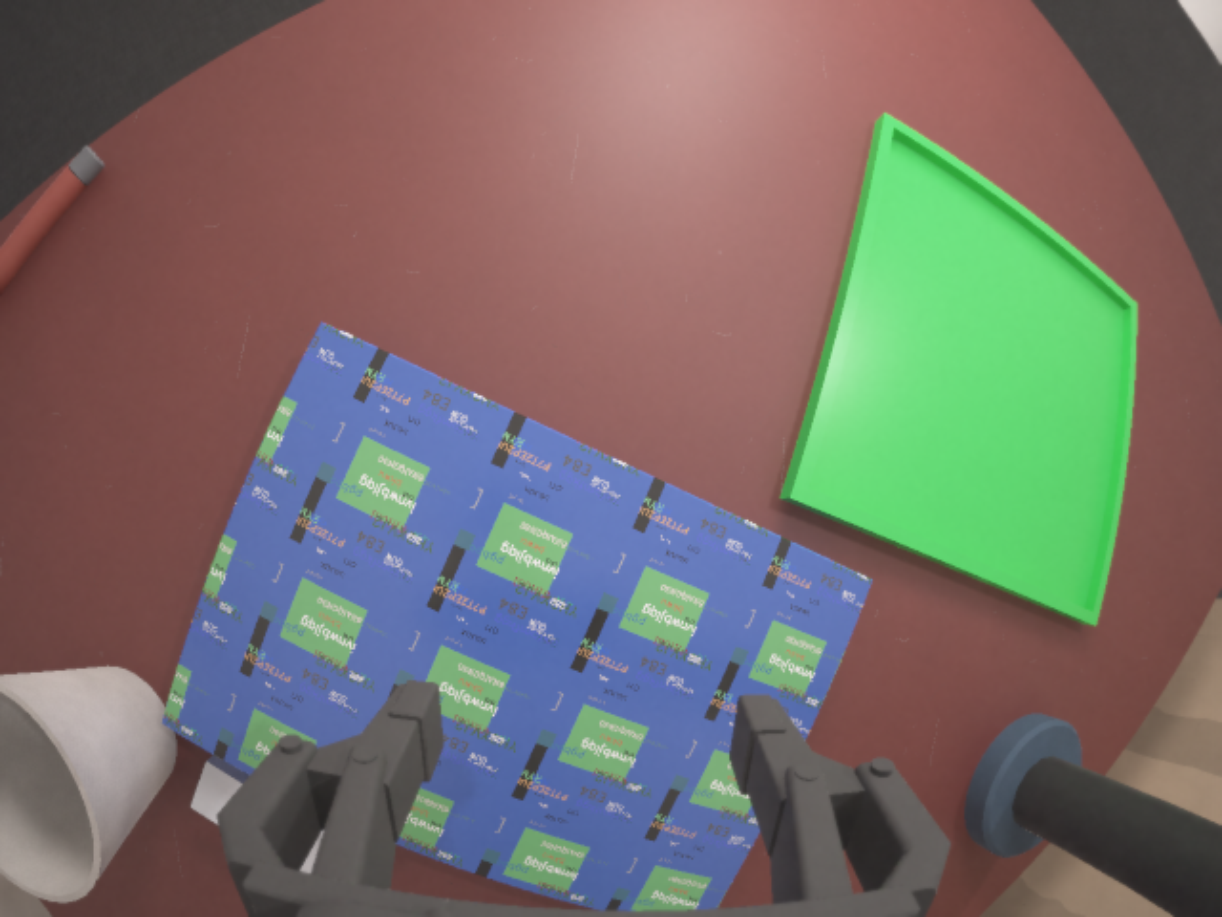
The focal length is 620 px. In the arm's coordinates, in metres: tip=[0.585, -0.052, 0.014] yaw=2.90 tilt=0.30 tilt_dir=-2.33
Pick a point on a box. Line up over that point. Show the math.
Box: pixel (520, 625)
Where the gripper would land: (551, 641)
Offset right in the picture ≈ -0.012 m
Offset up in the picture ≈ 0.005 m
Picture right, in the arm's axes = (cos(yaw), sin(yaw)) = (cos(2.90), sin(2.90)) = (-0.971, 0.239)
Picture up, in the arm's axes = (-sin(yaw), cos(yaw)) = (-0.239, -0.971)
Move = offset right * picture right + offset up * picture up = -0.012 * (-0.971, 0.239) + 0.005 * (-0.239, -0.971) = (0.010, -0.008) m
New position = tip + move = (0.585, -0.052) + (0.010, -0.008) = (0.595, -0.060) m
Distance to move = sqrt(0.010^2 + (-0.008)^2) = 0.013 m
Lined up before the move (within 0.02 m)? 0.013 < 0.02, so yes
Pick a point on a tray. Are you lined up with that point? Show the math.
Tray: pixel (970, 384)
Where the gripper would land: (551, 641)
Offset right in the picture ≈ 0.220 m
Offset up in the picture ≈ 0.123 m
Picture right, in the arm's axes = (cos(yaw), sin(yaw)) = (cos(2.90), sin(2.90)) = (-0.971, 0.239)
Picture up, in the arm's axes = (-sin(yaw), cos(yaw)) = (-0.239, -0.971)
Move = offset right * picture right + offset up * picture up = 0.220 * (-0.971, 0.239) + 0.123 * (-0.239, -0.971) = (-0.243, -0.067) m
New position = tip + move = (0.585, -0.052) + (-0.243, -0.067) = (0.342, -0.119) m
Distance to move = sqrt((-0.243)^2 + (-0.067)^2) = 0.252 m
Lined up (within 0.02 m)? 0.252 >= 0.02, so no
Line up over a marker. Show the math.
Marker: pixel (46, 213)
Where the gripper would land: (551, 641)
Offset right in the picture ≈ -0.276 m
Offset up in the picture ≈ 0.179 m
Picture right, in the arm's axes = (cos(yaw), sin(yaw)) = (cos(2.90), sin(2.90)) = (-0.971, 0.239)
Picture up, in the arm's axes = (-sin(yaw), cos(yaw)) = (-0.239, -0.971)
Move = offset right * picture right + offset up * picture up = -0.276 * (-0.971, 0.239) + 0.179 * (-0.239, -0.971) = (0.225, -0.240) m
New position = tip + move = (0.585, -0.052) + (0.225, -0.240) = (0.810, -0.292) m
Distance to move = sqrt(0.225^2 + (-0.240)^2) = 0.329 m
Lined up before the move (within 0.02 m)? 0.329 >= 0.02, so no
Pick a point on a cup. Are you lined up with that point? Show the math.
Cup: pixel (104, 765)
Where the gripper would land: (551, 641)
Offset right in the picture ≈ -0.164 m
Offset up in the picture ≈ -0.053 m
Picture right, in the arm's axes = (cos(yaw), sin(yaw)) = (cos(2.90), sin(2.90)) = (-0.971, 0.239)
Picture up, in the arm's axes = (-sin(yaw), cos(yaw)) = (-0.239, -0.971)
Move = offset right * picture right + offset up * picture up = -0.164 * (-0.971, 0.239) + (-0.053) * (-0.239, -0.971) = (0.172, 0.012) m
New position = tip + move = (0.585, -0.052) + (0.172, 0.012) = (0.757, -0.040) m
Distance to move = sqrt(0.172^2 + 0.012^2) = 0.172 m
Lined up (within 0.02 m)? 0.172 >= 0.02, so no
